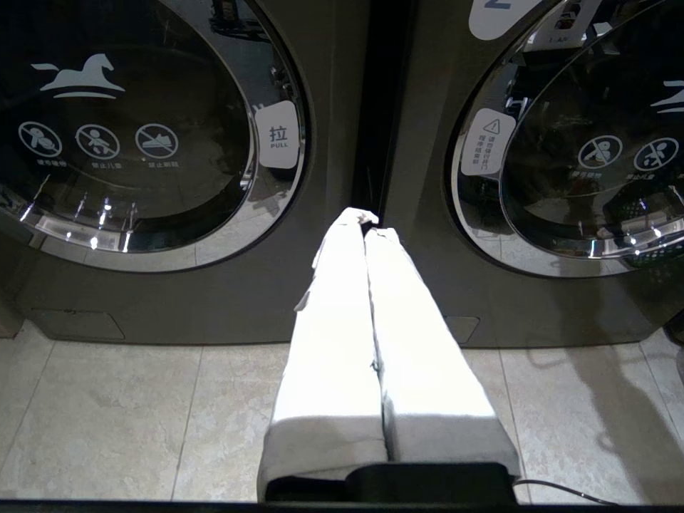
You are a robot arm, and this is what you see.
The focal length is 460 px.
- Depth to the surface at 562,452, please. Round it. Answer in a sentence.
- The photo places the surface at 562,452 at a depth of 0.94 m.
- Work out how far the surface at 283,197 is from the pale tiled floor seen at 78,413. Round it. Answer in a sentence.
- Measured point to point, the surface at 283,197 and the pale tiled floor seen at 78,413 are 0.66 m apart.
- Is it the case that the surface at 650,459 lies farther from the camera than the surface at 283,197?
- yes
- How far off is the surface at 657,357 from whoever took this picture? Round it. Answer in a sentence.
- The distance from the camera to the surface at 657,357 is 1.09 m.
- Estimate how far the surface at 325,209 lies from the surface at 472,326 in the physical scene. Round it. Answer in a sentence.
- The segment joining the surface at 472,326 and the surface at 325,209 has a length of 0.45 m.
- Give me the range from the camera to the pale tiled floor seen at 78,413. Round it. Answer in a sentence.
- The camera depth at the pale tiled floor seen at 78,413 is 0.93 m.
- How far is the surface at 325,209 from me, looking through this camera? Round it. Answer in a sentence.
- The distance between the lens and the surface at 325,209 is 0.73 m.
- How far apart, point to point, are the surface at 579,429 and the surface at 650,459? Round it. Reply in plain English.
- Straight-line distance, the surface at 579,429 to the surface at 650,459: 0.13 m.
